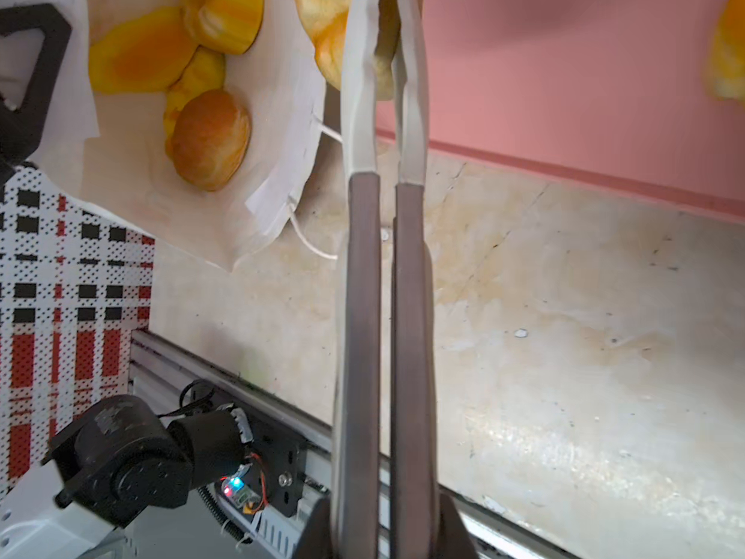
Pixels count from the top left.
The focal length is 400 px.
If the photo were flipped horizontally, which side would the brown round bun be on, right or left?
Right
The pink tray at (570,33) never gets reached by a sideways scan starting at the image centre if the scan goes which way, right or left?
Left
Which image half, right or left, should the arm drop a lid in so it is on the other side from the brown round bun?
Right
